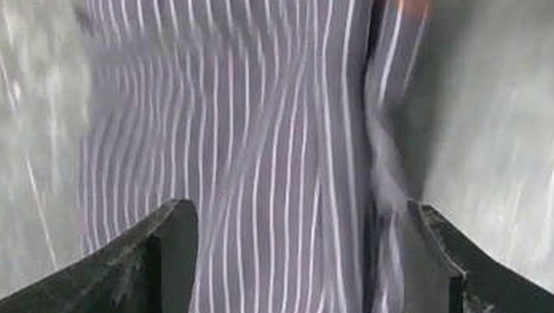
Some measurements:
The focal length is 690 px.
> distance camera the point at (166,307)
Answer in cm. Number only.
12.6
> ok so the point at (91,142) and the point at (209,305), which one is further away from the camera in this shot
point at (91,142)
> Where along the depth axis is the point at (157,301), counting from the camera? Answer in cm. Number only.
11.9
> What's the depth to the point at (417,90)? Answer in cm. Number only.
19.9
> Find the distance between the point at (444,171) and the camera. Answer in cm. Number only.
20.1
